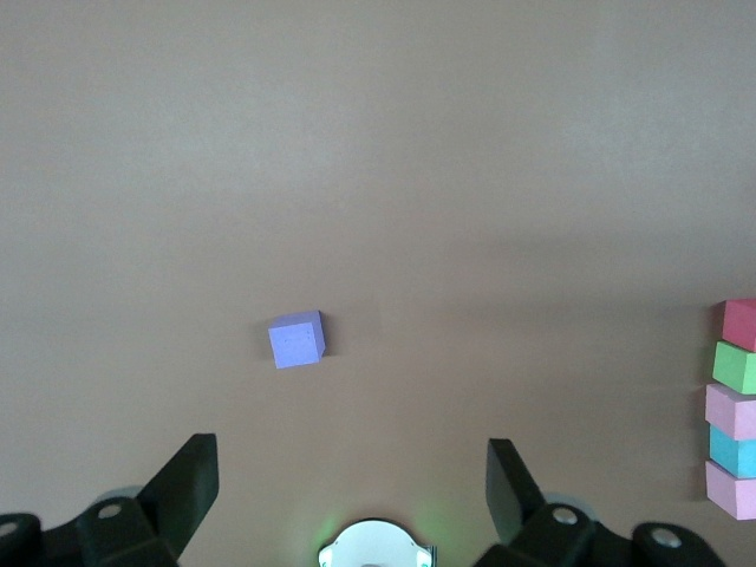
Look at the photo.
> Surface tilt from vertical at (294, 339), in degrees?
89°.
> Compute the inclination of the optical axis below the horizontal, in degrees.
77°.
